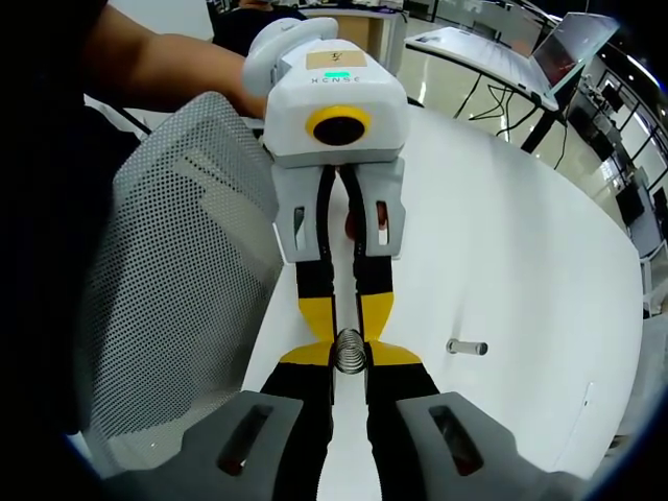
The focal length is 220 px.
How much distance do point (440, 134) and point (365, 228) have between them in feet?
0.98

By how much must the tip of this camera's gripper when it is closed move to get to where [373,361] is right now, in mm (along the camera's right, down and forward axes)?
(9, -14, -42)

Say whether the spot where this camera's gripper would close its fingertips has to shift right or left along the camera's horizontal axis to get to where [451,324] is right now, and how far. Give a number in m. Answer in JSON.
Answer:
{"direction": "right", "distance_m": 0.111}

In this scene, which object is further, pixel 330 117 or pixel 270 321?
pixel 270 321

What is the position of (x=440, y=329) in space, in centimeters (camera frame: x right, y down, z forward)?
(10.2, 8.5, 20.1)

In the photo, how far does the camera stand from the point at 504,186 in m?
0.27

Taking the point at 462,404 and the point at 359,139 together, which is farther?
the point at 359,139

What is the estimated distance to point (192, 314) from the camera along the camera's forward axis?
0.537 ft

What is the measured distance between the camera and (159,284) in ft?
0.43

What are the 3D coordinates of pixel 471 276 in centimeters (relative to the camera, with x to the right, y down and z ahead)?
(14.8, 3.3, 22.2)

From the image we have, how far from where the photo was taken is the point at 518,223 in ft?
0.81

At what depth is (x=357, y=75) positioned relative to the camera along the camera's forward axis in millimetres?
65

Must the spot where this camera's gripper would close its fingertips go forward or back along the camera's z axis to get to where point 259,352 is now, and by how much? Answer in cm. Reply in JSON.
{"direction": "forward", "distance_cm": 7.3}

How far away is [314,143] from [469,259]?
0.723 feet

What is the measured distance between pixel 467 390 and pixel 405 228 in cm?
20.1

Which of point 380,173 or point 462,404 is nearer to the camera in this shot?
point 462,404

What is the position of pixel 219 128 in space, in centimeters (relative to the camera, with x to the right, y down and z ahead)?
(-10.0, -9.7, 14.2)

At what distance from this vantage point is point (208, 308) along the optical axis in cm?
18.0

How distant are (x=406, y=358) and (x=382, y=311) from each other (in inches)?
1.89

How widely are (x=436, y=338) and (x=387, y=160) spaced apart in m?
0.18

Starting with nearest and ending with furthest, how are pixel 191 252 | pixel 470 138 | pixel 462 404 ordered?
pixel 462 404 < pixel 191 252 < pixel 470 138

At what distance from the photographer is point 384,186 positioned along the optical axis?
128mm

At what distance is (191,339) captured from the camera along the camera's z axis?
16.1 centimetres

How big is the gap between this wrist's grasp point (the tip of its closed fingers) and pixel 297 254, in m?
0.07

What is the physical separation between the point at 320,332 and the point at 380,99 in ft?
0.42

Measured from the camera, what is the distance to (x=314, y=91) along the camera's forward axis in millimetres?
65

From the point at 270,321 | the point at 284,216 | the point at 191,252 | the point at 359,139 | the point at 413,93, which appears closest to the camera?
the point at 359,139
